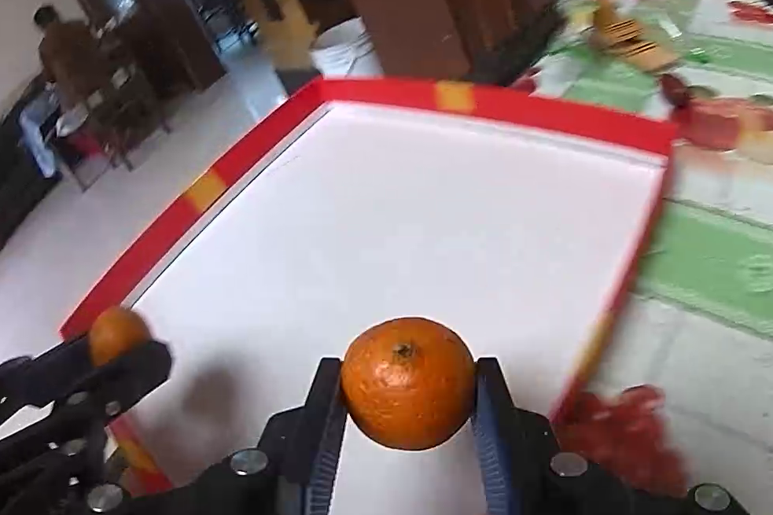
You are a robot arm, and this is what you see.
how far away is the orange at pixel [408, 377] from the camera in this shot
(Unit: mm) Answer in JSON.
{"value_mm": 105}
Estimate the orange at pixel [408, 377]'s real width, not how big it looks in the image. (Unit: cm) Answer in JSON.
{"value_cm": 3.1}
